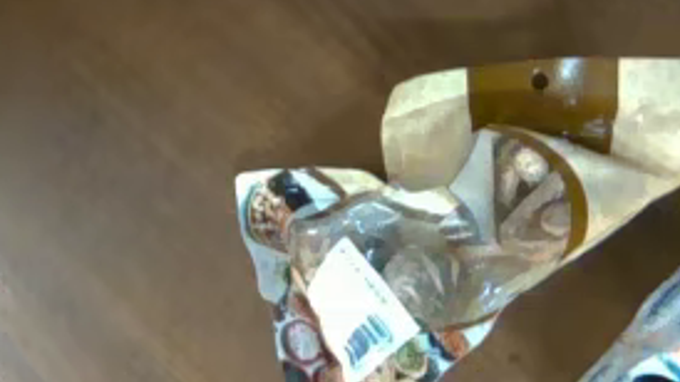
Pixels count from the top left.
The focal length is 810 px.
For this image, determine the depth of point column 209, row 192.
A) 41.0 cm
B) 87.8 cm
A)
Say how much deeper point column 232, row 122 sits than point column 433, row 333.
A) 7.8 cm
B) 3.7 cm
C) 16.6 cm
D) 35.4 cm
A)
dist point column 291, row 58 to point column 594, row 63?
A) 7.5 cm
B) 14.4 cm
B)
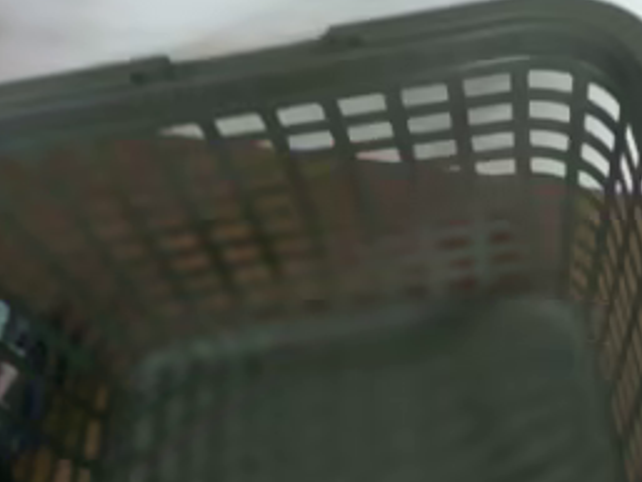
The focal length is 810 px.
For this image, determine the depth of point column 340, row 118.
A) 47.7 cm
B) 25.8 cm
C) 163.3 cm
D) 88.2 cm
A)
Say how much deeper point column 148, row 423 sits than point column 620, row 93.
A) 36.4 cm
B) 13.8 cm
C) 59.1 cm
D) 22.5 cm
D)
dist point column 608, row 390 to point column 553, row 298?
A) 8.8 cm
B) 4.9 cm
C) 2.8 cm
A)
